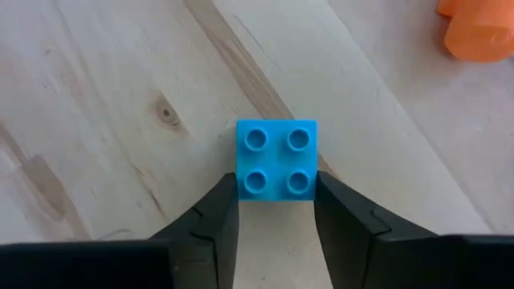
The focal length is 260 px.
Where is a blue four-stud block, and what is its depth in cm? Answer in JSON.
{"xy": [278, 160], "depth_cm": 10.0}
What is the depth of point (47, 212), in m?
0.122
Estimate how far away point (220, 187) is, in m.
0.090
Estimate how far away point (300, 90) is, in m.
0.121
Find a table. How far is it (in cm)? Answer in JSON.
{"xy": [105, 95], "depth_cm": 12.3}
